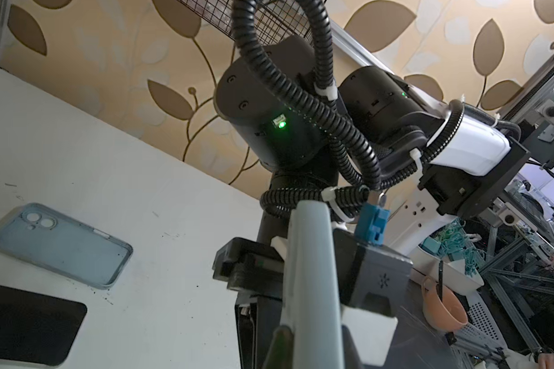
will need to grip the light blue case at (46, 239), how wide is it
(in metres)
It's about 0.075 metres across.

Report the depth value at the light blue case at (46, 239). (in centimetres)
The depth is 40.9 centimetres.

